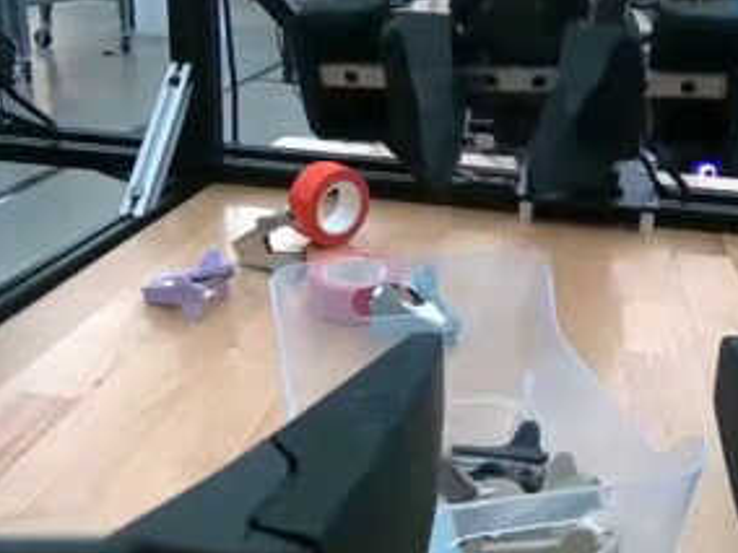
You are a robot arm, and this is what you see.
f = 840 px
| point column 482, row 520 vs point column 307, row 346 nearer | point column 482, row 520 |
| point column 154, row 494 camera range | 39.5 cm |
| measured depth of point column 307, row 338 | 52.9 cm |
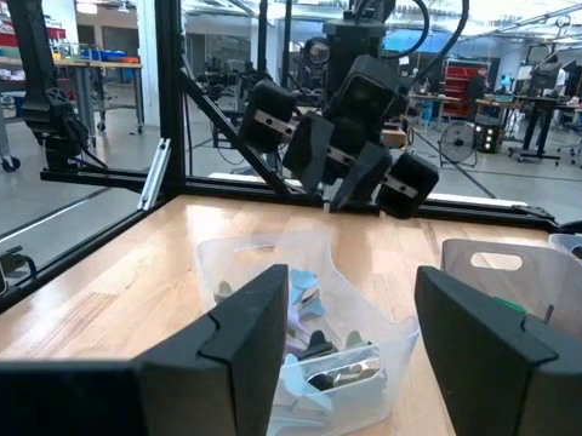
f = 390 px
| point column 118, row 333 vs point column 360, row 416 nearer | point column 360, row 416 |
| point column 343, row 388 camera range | 27.4 cm |
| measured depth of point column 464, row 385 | 7.6 cm |
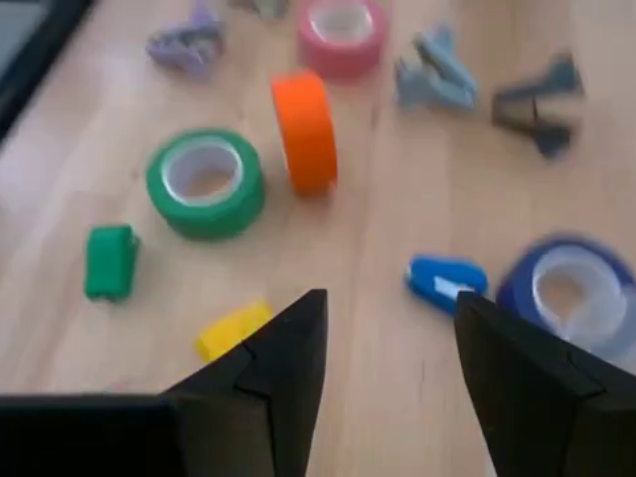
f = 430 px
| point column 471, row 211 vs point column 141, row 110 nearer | point column 471, row 211 |
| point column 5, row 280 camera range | 24.2 cm |
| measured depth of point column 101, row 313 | 22.9 cm |
